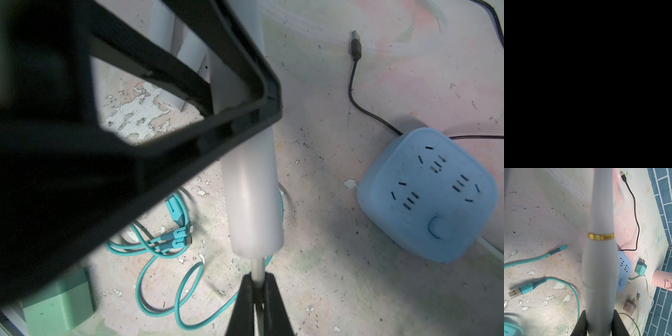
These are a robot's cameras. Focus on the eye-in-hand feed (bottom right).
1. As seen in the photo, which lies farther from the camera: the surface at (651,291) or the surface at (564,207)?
surface at (651,291)
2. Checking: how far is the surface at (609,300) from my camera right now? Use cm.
6.4
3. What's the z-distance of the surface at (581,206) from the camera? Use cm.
20.5
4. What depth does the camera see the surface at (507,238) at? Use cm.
14.7
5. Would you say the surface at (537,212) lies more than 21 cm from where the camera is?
no
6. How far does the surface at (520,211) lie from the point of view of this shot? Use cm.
15.2
